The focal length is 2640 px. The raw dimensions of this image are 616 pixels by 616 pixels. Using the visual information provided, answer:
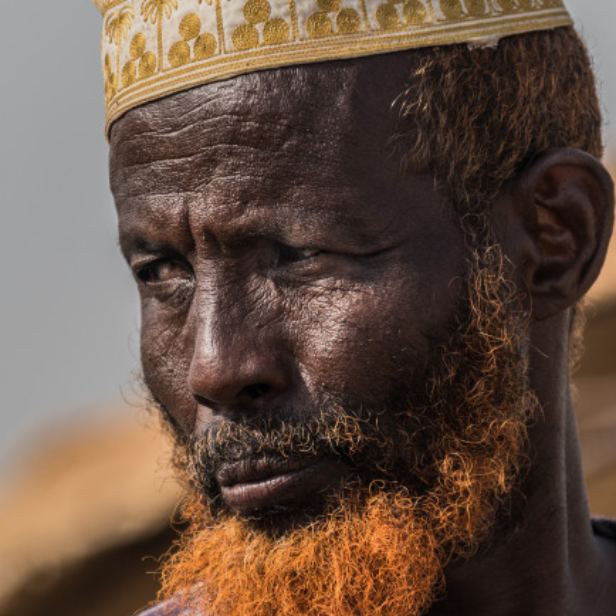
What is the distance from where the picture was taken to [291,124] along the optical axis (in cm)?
423

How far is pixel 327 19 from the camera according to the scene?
434cm

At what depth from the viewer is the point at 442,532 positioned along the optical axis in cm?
444

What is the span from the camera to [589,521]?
510 centimetres

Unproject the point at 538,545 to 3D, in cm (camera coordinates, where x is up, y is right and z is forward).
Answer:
(-43, 41, 475)

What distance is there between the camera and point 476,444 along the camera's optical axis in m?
4.53

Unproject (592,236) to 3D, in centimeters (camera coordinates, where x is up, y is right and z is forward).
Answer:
(13, 51, 472)

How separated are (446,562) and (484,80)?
32.6 inches

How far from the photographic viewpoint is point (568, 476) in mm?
4992

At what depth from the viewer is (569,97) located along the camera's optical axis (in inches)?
194

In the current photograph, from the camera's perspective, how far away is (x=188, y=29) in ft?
14.6

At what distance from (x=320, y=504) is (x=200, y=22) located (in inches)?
32.7

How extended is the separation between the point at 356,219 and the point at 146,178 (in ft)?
1.45

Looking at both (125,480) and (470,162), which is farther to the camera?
(125,480)

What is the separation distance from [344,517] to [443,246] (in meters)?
0.48

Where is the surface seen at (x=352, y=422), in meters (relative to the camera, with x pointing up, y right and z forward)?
(-0.18, 0.07, 4.18)

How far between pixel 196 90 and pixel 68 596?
401 inches

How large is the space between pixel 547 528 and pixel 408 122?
34.7 inches

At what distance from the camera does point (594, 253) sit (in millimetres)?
4741

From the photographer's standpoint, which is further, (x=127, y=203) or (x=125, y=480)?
(x=125, y=480)

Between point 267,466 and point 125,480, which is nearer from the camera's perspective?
point 267,466
